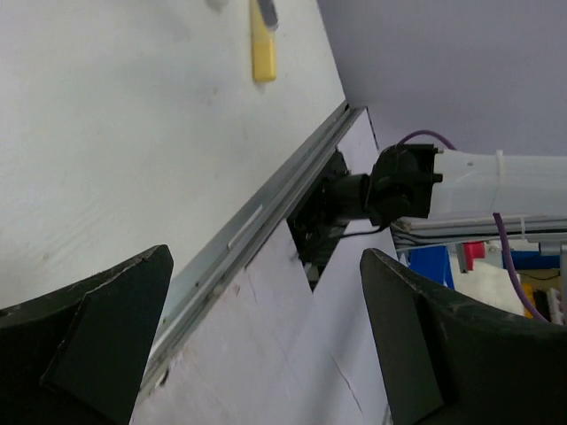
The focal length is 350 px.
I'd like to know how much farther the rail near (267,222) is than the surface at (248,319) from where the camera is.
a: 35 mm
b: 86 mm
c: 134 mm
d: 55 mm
d
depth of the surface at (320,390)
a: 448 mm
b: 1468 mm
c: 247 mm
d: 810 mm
a
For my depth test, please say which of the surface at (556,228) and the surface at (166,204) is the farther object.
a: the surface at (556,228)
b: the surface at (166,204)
a
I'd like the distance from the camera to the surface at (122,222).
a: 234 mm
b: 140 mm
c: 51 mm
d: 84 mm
a
